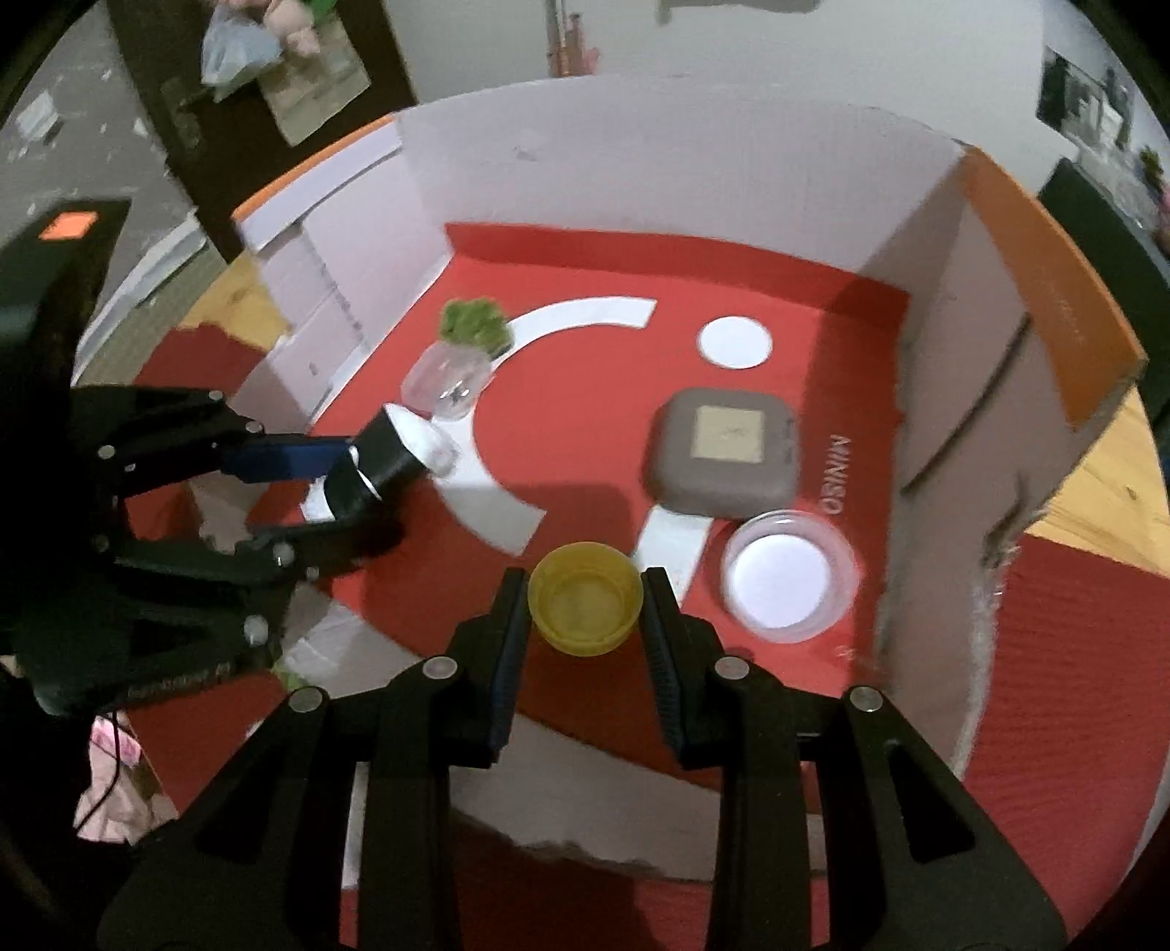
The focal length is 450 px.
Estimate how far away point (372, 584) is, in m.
0.148
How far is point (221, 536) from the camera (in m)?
0.136
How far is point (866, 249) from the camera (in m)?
0.146
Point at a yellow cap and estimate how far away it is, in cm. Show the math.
Location: (586, 597)
Edges: (585, 541), (585, 658)
Apparent size = 658 − 541 = 117 px
True size ≈ 3.0 cm
Depth = focal length × true size ÷ apparent size = 450 × 3.0 ÷ 117 = 11.5 cm
